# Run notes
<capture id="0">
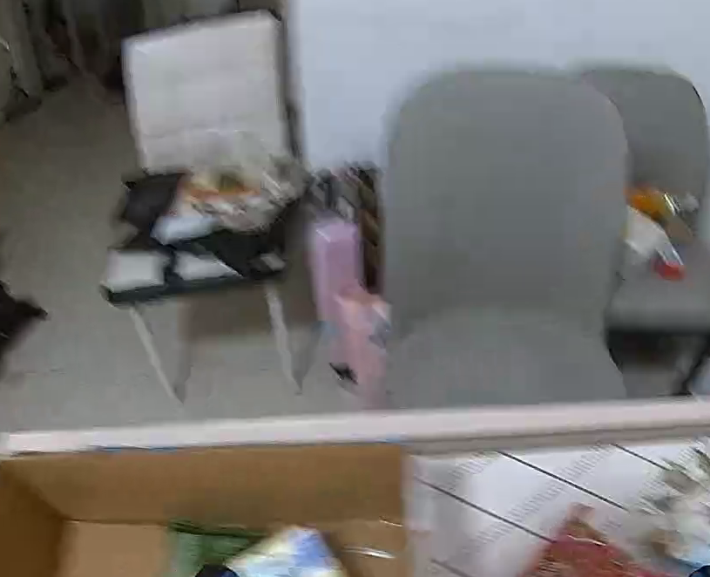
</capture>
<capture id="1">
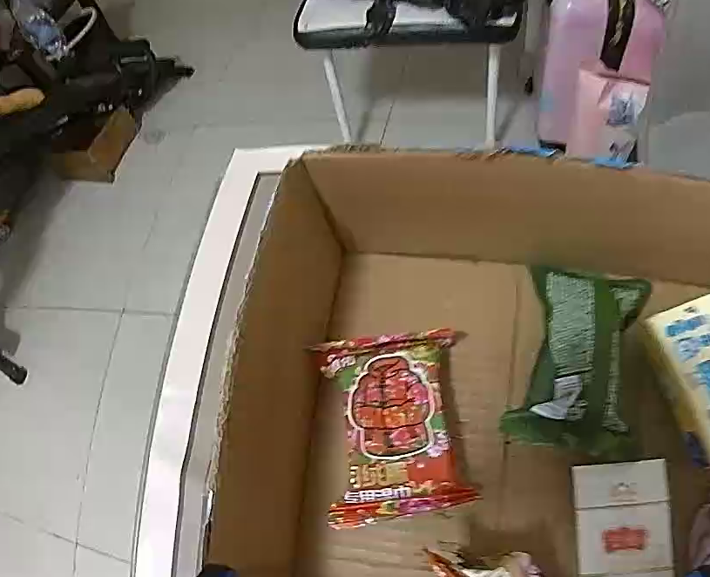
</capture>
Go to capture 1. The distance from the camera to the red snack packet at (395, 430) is 288 mm.
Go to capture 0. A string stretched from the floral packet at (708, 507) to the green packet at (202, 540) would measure 446 mm.
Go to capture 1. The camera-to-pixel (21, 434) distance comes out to 1271 mm.
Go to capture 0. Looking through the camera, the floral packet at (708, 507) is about 369 mm away.
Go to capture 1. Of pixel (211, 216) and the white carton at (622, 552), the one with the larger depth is pixel (211, 216).
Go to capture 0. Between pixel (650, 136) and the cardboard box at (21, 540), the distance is 1295 mm.
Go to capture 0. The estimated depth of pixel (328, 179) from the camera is 1194 mm.
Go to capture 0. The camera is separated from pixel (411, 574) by 358 mm.
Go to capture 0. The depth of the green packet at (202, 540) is 390 mm.
